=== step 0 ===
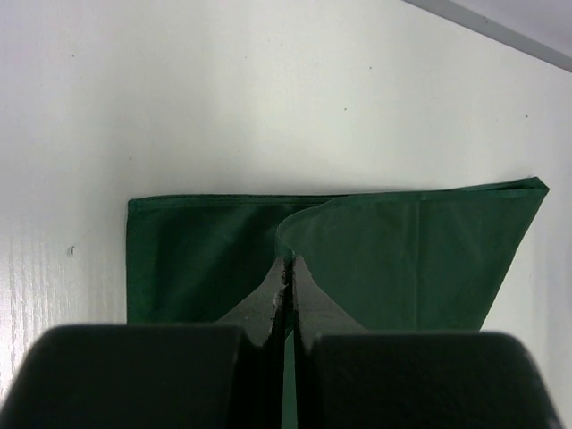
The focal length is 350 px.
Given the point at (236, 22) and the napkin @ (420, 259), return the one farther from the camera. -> napkin @ (420, 259)
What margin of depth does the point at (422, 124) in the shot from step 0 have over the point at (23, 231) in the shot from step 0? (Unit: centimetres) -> 15.6
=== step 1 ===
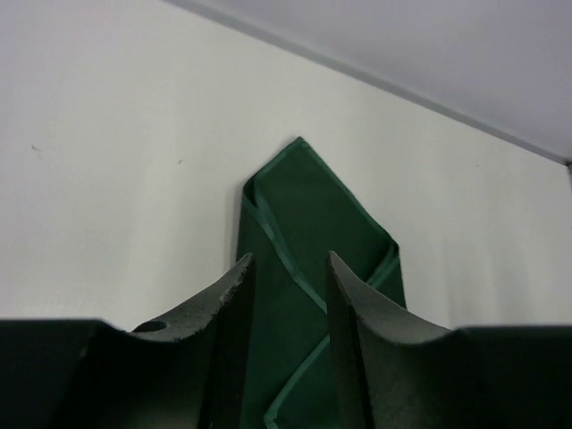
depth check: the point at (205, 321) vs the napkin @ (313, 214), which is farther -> napkin @ (313, 214)
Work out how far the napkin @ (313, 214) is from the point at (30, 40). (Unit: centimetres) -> 34.4
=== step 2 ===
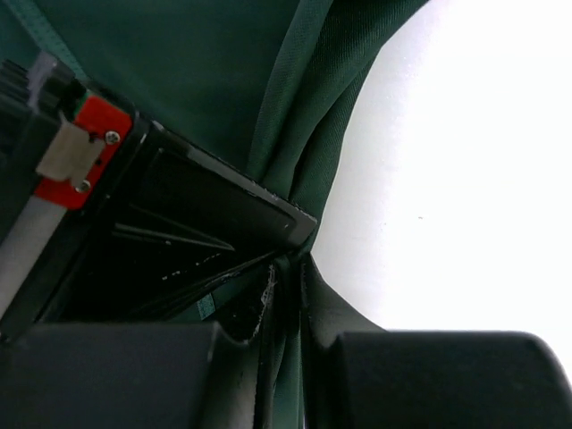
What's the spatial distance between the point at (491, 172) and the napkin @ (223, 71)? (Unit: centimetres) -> 10.6
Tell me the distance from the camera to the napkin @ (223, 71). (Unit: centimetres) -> 13.5
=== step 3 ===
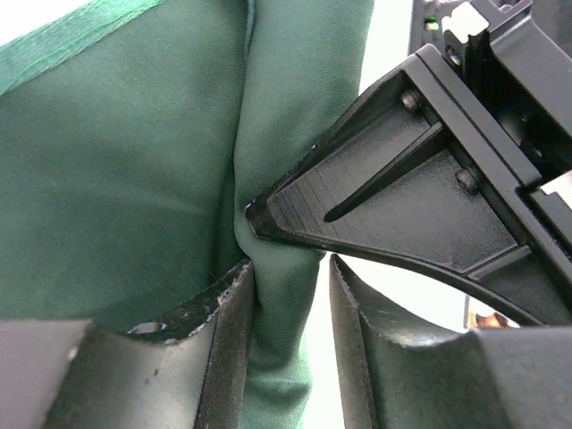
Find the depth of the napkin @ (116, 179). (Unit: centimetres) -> 10.1
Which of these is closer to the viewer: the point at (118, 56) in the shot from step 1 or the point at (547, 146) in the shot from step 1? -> point at (118, 56) in the shot from step 1
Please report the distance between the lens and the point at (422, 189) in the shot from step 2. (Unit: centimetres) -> 13.2
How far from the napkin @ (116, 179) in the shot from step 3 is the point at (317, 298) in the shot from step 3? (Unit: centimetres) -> 13.7
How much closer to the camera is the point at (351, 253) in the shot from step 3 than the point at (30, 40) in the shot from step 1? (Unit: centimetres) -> 22.8
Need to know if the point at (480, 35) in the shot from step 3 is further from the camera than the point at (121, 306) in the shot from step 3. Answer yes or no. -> no
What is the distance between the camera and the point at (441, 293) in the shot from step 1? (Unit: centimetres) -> 48.5
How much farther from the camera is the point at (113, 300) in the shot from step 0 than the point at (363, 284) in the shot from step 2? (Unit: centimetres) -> 4.4
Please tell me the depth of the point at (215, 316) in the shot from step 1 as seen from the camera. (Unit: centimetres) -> 8.4
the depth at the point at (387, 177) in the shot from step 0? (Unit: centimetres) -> 30.4
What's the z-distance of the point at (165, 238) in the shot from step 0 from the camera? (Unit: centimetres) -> 20.7
